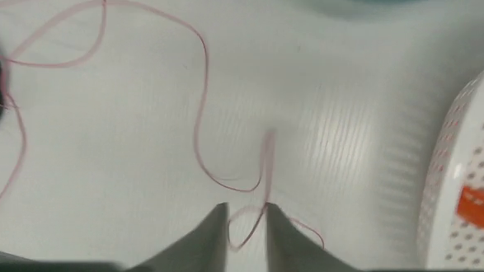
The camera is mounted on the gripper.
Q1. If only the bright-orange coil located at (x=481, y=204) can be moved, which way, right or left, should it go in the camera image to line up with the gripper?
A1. left

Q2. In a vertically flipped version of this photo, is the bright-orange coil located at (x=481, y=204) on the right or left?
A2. right

